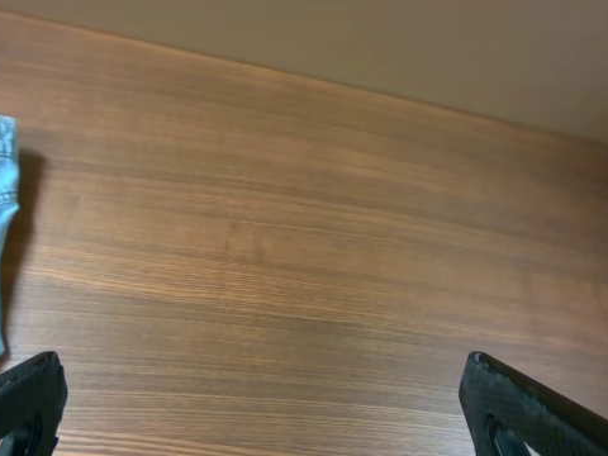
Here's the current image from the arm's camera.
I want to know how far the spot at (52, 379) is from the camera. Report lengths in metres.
Looks like 0.086 metres.
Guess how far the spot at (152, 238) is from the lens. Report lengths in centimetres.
Roughly 41.3 centimetres.
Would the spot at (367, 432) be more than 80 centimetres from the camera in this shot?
Nope.
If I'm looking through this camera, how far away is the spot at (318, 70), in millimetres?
The depth is 615 millimetres.
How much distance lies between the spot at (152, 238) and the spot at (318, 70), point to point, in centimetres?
Just about 36.4 centimetres.
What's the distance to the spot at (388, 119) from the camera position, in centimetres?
62.7 centimetres, roughly.
